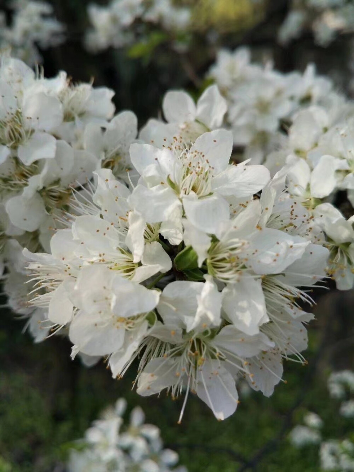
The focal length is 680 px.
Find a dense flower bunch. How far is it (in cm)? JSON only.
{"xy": [189, 271], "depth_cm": 11.7}
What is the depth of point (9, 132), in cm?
13.8
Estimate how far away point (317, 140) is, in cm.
15.9
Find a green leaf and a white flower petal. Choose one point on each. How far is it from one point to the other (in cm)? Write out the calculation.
Green leaf: at (147, 45), depth: about 24.8 cm
White flower petal: at (217, 389), depth: about 12.0 cm
Difference across the image: about 9.8 cm
Depth difference = 24.8 - 12.0 = 12.8 cm
Total distance = sqrt(difference across the image^2 + depth difference^2) = sqrt(9.8^2 + 12.8^2) = 16.1 cm
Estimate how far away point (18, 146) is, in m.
0.14
